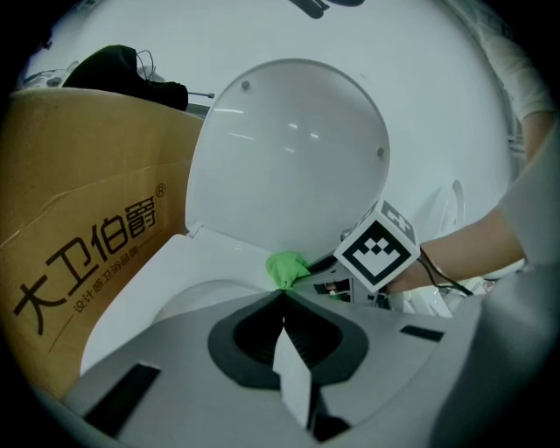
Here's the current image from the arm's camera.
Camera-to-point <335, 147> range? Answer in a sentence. Point <335, 147> sits 20 centimeters from the camera.
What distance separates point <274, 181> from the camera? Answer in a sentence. From where the picture was taken, point <274, 181> is about 23 centimeters away.
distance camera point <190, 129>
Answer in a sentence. Looking through the camera, point <190, 129> is about 25 centimeters away.
